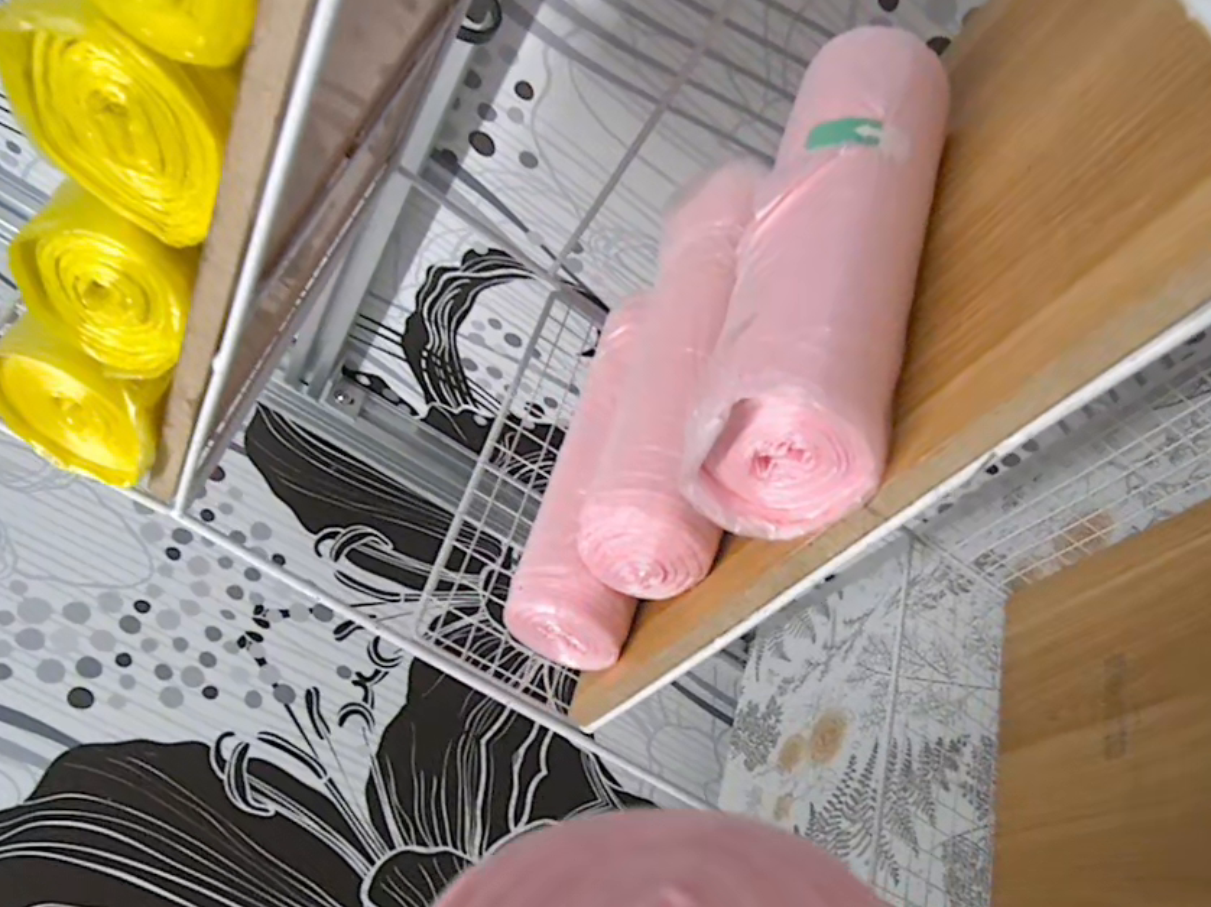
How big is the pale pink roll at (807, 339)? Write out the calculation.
True span ≈ 15.2 cm
Endpoints: (770, 535), (867, 27)
Span in pixels = √((867 - 770)² + (535 - 27)²) = 517 px
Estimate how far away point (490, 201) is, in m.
0.608
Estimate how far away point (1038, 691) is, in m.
0.509
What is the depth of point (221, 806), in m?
0.643
